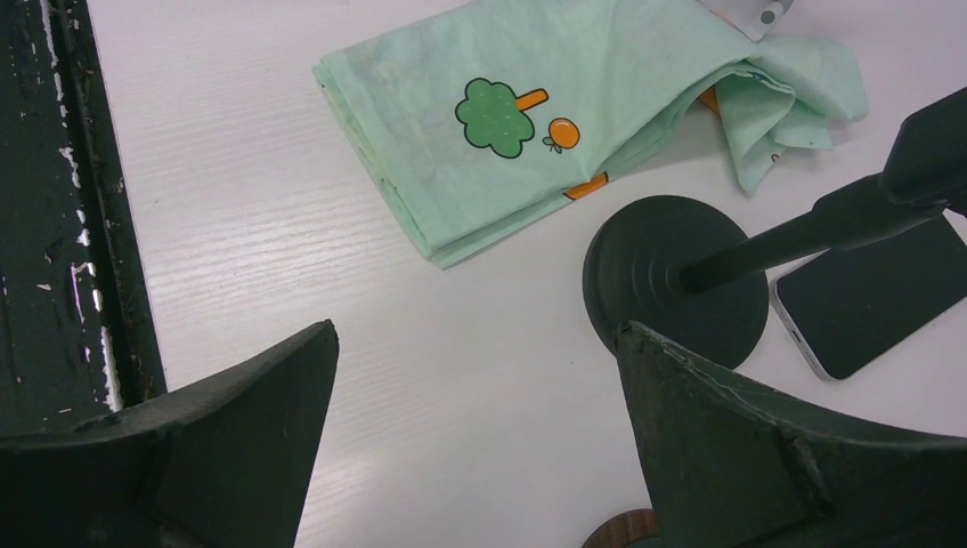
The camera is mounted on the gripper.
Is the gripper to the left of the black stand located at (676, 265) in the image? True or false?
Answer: true
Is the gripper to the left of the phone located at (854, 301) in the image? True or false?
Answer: true
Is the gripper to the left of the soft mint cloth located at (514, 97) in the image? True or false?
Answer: true
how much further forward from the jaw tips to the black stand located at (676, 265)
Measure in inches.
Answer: 4.0in
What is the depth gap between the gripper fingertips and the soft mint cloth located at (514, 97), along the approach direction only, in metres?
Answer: 0.194m
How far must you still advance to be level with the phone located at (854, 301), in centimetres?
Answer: 9.9cm
